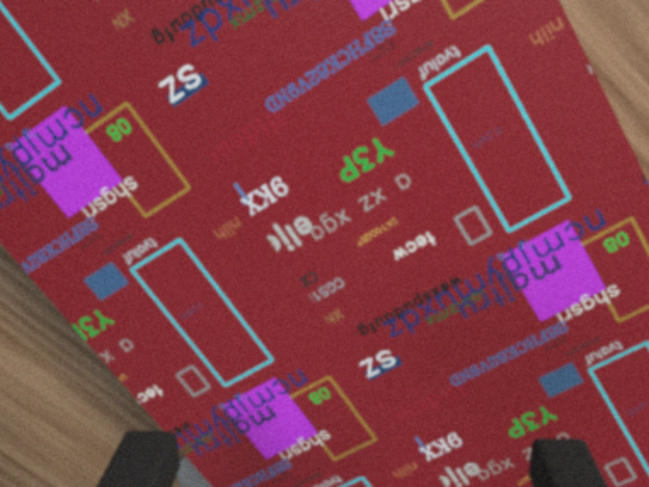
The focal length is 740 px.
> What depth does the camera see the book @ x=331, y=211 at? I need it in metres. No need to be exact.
0.18
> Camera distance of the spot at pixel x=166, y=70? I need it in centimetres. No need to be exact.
17
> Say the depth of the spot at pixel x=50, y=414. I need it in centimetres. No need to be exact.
24
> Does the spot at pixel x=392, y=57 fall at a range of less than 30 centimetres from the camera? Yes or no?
yes
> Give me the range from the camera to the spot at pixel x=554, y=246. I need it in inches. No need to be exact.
7
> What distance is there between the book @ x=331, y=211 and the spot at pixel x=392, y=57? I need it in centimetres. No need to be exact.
4
